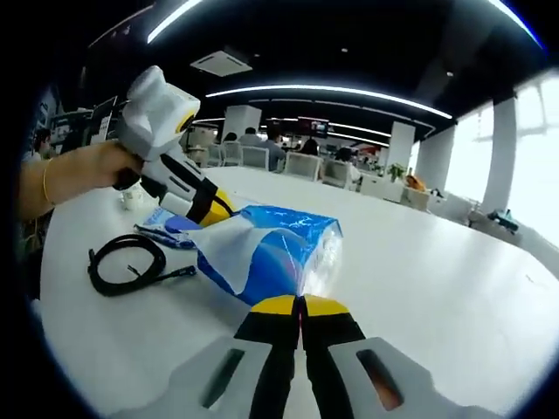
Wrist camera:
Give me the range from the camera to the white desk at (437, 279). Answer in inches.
9.7
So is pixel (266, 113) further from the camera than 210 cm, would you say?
Yes.
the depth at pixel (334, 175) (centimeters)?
295.2
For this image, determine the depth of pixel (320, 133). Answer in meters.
3.605
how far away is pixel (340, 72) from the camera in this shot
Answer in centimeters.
295.4
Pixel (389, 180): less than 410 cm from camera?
Yes.
